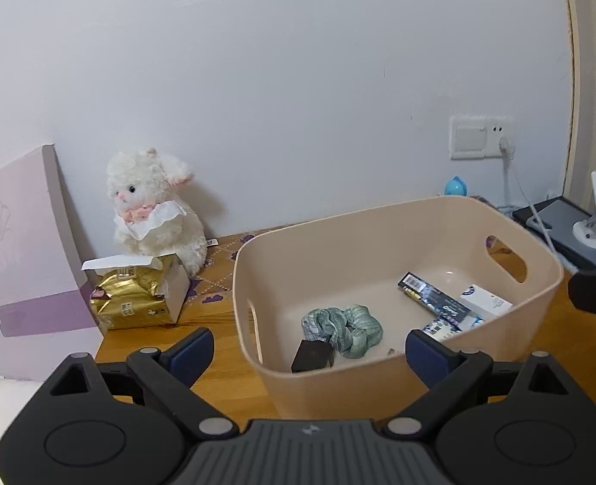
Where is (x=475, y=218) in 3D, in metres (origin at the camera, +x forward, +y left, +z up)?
(0.364, -0.224, 0.032)

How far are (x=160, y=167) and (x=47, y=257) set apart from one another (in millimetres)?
329

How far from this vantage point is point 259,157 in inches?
22.52

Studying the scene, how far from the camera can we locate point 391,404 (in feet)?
0.746

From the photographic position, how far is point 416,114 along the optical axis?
21.78 inches

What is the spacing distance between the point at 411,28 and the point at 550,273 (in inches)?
18.90

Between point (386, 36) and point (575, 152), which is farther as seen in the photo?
point (575, 152)

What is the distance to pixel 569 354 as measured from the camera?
10.24 inches

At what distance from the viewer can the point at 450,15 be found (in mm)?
450

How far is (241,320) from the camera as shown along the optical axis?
0.254 metres

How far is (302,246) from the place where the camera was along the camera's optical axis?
0.378 metres

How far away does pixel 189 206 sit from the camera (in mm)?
602

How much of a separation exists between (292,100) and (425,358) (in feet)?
1.665

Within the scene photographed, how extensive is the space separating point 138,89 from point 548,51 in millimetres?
875

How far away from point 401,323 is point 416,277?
0.063 m

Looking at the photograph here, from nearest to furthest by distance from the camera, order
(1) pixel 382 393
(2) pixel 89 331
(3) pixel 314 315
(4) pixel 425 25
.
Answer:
1. (1) pixel 382 393
2. (3) pixel 314 315
3. (4) pixel 425 25
4. (2) pixel 89 331

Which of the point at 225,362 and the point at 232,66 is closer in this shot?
the point at 225,362

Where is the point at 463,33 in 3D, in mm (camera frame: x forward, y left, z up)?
(468, -316, 413)

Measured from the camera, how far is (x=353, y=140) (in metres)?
0.571

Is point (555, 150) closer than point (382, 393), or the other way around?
point (382, 393)

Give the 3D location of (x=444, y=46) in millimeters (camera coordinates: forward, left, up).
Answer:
(483, -272, 377)

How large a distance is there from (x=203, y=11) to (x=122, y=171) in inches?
11.87

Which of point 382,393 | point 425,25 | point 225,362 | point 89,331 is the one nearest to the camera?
point 382,393
